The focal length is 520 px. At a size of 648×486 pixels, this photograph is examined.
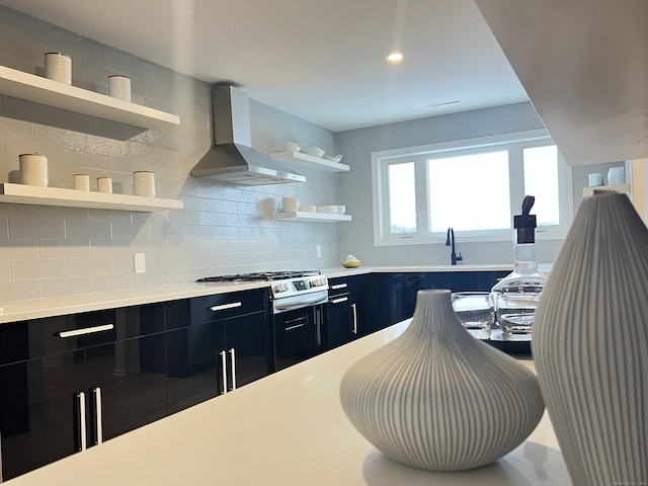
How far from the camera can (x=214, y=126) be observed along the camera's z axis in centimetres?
393

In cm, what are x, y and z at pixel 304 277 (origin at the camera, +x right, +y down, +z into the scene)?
(-14, 26, 381)

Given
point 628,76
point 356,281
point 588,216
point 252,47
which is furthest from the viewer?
point 356,281

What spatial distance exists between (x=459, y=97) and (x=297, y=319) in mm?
2438

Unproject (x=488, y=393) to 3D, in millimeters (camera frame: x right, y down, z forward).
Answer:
(177, 161, 560)

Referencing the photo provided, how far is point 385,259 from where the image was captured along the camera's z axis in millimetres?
5566

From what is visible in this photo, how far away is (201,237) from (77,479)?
3240 mm

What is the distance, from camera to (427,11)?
289 centimetres

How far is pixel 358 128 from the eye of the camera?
5.61 meters

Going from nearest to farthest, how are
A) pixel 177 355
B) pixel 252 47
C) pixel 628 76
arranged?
pixel 628 76
pixel 177 355
pixel 252 47

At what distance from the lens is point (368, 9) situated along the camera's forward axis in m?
2.84

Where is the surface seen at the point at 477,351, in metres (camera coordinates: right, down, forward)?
(0.18, 0.13, 0.61)

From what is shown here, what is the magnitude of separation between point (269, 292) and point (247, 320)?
0.27 m

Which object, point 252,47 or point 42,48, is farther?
point 252,47

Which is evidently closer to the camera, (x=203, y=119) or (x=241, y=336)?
(x=241, y=336)

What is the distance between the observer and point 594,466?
459 millimetres

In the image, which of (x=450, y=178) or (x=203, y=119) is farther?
(x=450, y=178)

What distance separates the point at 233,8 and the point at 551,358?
276cm

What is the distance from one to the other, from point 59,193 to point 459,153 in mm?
3851

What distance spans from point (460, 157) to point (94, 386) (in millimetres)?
4092

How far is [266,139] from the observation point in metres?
4.55

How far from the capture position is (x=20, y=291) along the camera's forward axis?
259 cm

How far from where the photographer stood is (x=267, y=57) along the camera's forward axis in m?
3.47
